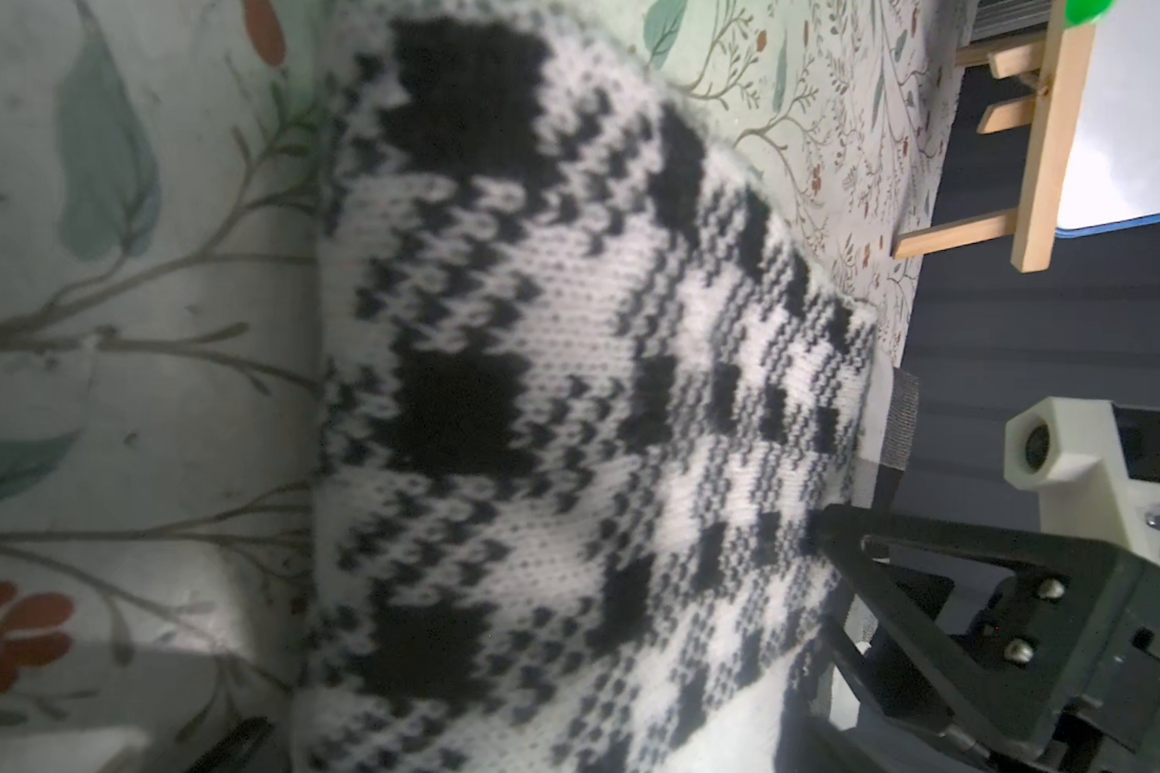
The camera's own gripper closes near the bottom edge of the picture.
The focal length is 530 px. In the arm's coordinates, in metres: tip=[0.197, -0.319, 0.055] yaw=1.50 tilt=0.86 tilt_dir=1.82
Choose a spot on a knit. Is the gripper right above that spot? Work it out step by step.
Knit: at (508, 465)
Where the gripper would land: (526, 742)
Gap right in the picture ≈ -0.005 m
Gap up in the picture ≈ 0.050 m
Picture right, in the arm's axes = (cos(yaw), sin(yaw)) = (cos(1.50), sin(1.50)) = (0.071, 0.997)
Picture up, in the arm's axes = (-sin(yaw), cos(yaw)) = (-0.997, 0.071)
Move = gap right * picture right + gap up * picture up = -0.005 * (0.071, 0.997) + 0.050 * (-0.997, 0.071) = (-0.050, -0.001) m
Goal = tip + move = (0.197, -0.319) + (-0.050, -0.001) = (0.147, -0.320) m
Length of the move = sqrt((-0.050)^2 + (-0.001)^2) = 0.050 m
Lined up (within 0.02 m)? 0.050 >= 0.02, so no
